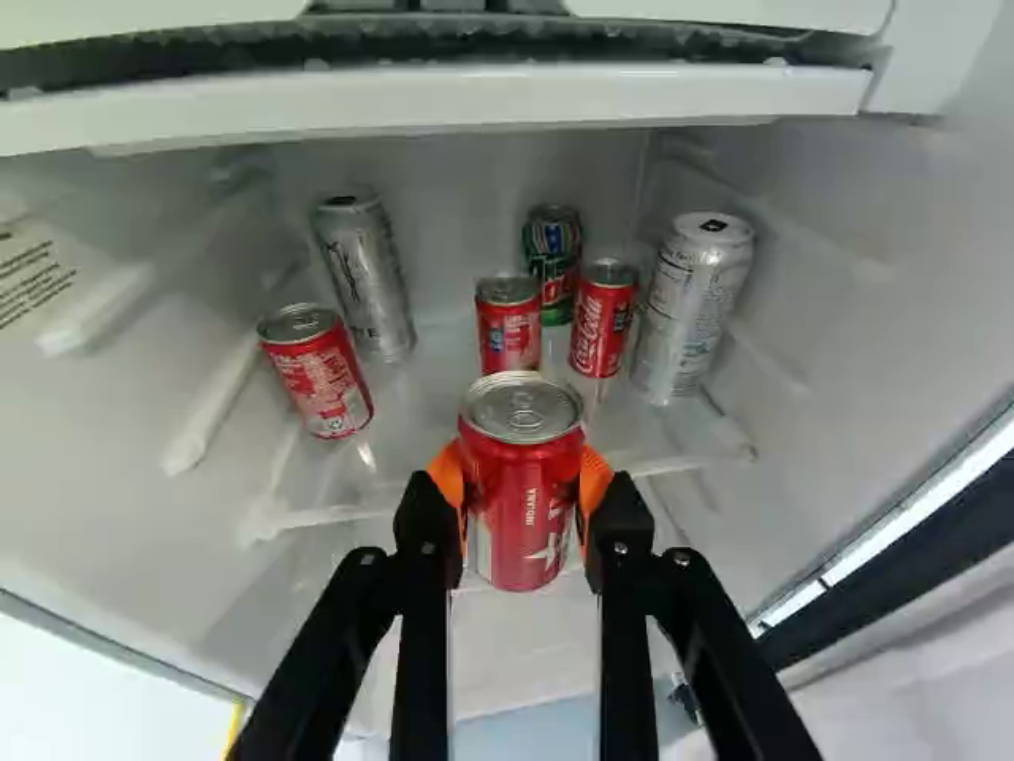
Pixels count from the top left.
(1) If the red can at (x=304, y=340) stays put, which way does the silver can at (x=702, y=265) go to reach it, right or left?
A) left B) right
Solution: A
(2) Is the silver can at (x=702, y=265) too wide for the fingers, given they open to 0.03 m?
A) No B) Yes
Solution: B
